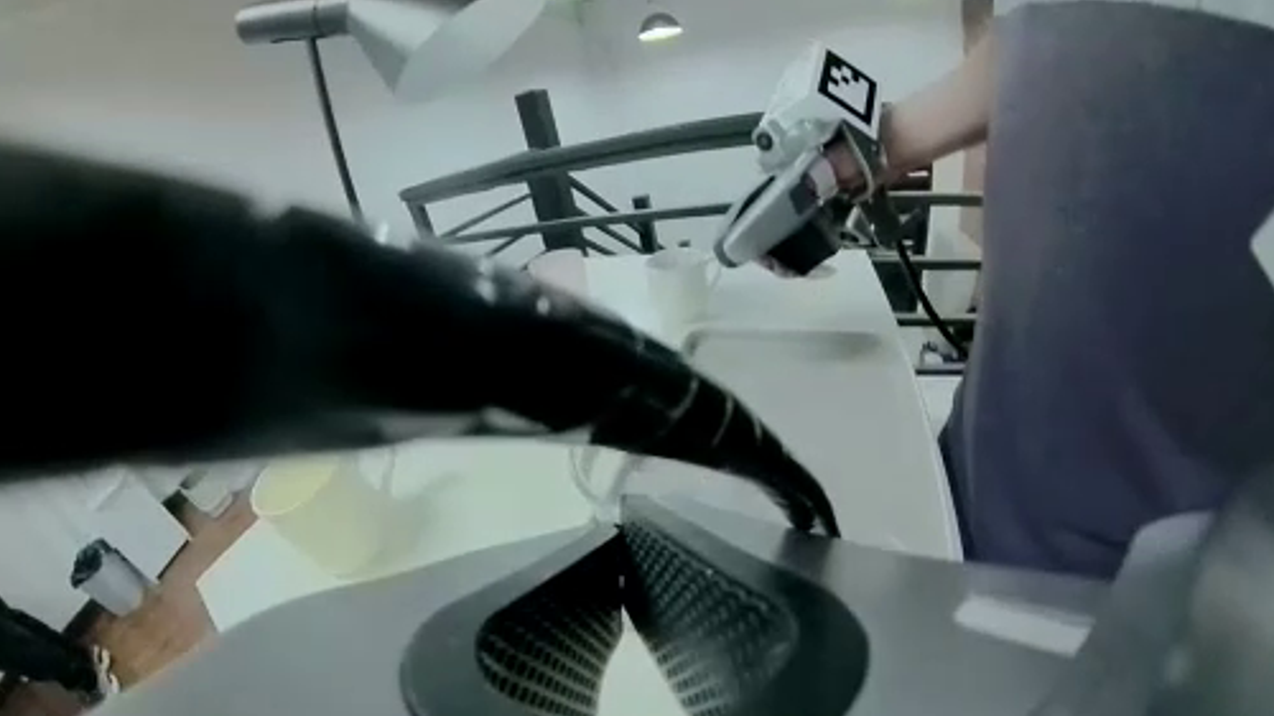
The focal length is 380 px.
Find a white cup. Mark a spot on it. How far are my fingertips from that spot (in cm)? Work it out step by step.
Where the fingertips would meet: at (631, 496), depth ≈ 11.0 cm
White cup: at (684, 279), depth ≈ 45.5 cm
Forward = object depth - fingertip depth = 45.5 - 11.0 = 34.5 cm
Right of the fingertips ≈ 8.7 cm
Down from the fingertips ≈ -10.3 cm
Total distance = √(forward² + right² + down²) = √(34.5² + 8.7² + (-10.3)²) = 37.0 cm
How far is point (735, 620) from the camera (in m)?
0.07
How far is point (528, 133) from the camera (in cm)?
203.7
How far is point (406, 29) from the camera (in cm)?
22.0
